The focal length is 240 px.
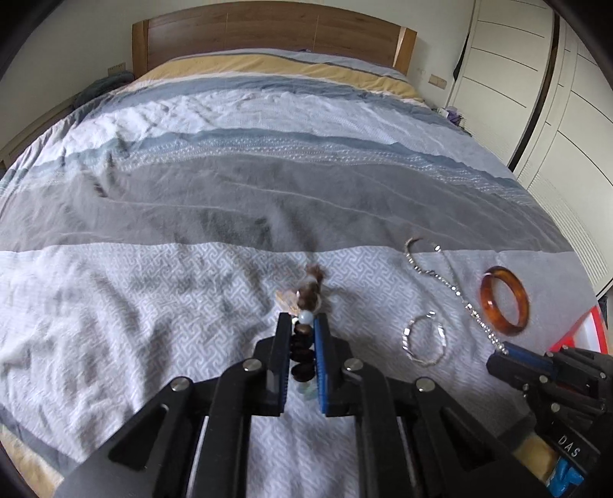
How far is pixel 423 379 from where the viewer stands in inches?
2.59

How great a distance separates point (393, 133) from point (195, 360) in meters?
0.495

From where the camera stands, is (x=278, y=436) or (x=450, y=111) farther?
(x=450, y=111)

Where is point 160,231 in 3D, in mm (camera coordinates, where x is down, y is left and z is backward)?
(-21, 115, -163)

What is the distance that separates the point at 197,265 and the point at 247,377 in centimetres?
10.2

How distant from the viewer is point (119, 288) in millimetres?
128

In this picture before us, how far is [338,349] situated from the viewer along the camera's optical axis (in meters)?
0.090

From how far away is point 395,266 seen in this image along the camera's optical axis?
17.6cm

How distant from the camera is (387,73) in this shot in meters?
0.937

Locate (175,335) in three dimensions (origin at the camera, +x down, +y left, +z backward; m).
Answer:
(0.046, 0.075, -0.119)

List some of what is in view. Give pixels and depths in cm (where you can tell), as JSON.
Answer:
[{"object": "bead bracelet", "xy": [307, 303]}, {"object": "bed", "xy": [153, 307], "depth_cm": 12.7}]

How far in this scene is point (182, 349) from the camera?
115mm

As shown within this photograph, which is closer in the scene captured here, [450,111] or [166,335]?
[166,335]

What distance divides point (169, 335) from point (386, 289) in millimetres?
149

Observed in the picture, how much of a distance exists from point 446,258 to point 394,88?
114.8cm

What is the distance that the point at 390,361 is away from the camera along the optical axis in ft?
0.430

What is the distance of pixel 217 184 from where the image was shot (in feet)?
0.692
